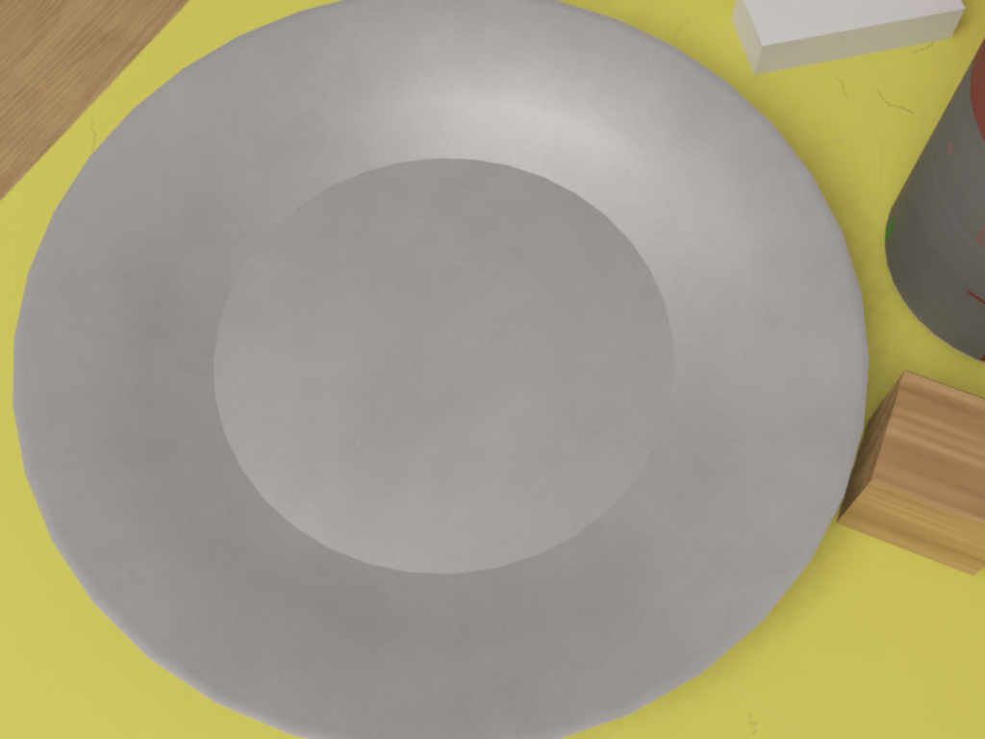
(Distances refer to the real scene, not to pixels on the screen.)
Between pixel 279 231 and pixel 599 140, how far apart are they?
99mm

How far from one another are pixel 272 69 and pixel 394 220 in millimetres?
59

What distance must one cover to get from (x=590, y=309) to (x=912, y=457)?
0.10 m

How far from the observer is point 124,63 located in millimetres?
1468

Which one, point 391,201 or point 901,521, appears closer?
point 901,521

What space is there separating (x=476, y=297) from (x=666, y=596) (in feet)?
0.34

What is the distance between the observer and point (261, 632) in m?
0.30

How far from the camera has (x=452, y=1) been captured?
0.37 metres

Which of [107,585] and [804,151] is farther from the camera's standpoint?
[804,151]

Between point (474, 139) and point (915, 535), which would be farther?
point (474, 139)

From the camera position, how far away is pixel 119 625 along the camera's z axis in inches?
11.40

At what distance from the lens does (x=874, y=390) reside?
13.51 inches

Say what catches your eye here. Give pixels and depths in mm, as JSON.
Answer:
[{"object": "plate", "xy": [440, 370], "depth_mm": 341}]

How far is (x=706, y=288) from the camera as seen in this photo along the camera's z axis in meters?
0.35

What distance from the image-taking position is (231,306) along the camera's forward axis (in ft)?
1.15

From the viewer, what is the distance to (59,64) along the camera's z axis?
1467mm

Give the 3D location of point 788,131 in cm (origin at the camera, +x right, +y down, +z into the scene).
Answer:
(9.2, -7.4, 38.1)

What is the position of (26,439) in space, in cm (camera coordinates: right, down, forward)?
(-11.8, 1.8, 31.0)
